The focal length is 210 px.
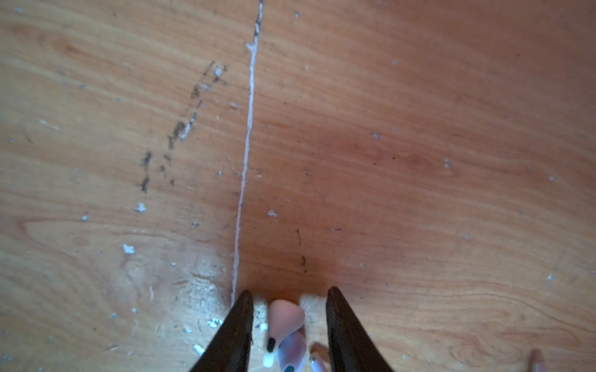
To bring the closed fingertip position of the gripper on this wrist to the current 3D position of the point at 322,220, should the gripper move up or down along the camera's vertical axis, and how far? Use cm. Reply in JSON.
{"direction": "up", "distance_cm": 3.3}

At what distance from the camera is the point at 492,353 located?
0.381 feet

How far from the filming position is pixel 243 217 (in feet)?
0.303

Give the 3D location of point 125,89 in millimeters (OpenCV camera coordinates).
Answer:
(-64, -33, 81)

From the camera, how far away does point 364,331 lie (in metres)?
0.068

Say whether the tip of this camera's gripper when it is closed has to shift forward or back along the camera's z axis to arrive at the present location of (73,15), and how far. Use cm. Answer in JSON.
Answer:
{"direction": "back", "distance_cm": 1.8}

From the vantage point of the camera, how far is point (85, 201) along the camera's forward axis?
0.281 feet

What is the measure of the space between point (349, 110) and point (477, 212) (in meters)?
0.080

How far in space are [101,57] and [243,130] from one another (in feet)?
0.188

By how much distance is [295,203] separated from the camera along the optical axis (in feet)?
0.307

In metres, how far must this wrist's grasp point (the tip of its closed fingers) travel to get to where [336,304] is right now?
0.024

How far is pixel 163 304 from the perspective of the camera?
0.311ft

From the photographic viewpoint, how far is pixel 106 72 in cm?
8.0

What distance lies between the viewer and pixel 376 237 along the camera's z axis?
10.0 cm

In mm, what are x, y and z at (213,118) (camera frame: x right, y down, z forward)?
(-32, -23, 85)

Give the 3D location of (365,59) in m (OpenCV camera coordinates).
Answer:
(0.031, -0.047, 0.087)

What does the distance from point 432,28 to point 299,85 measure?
61mm

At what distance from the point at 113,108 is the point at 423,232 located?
0.144 meters

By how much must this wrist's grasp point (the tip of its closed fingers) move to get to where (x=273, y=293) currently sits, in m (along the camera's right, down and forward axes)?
(-0.007, 0.000, 0.005)

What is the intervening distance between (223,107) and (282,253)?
0.214 ft

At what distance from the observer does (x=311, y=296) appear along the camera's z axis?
101 millimetres

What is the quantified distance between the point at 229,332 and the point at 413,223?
3.53 inches
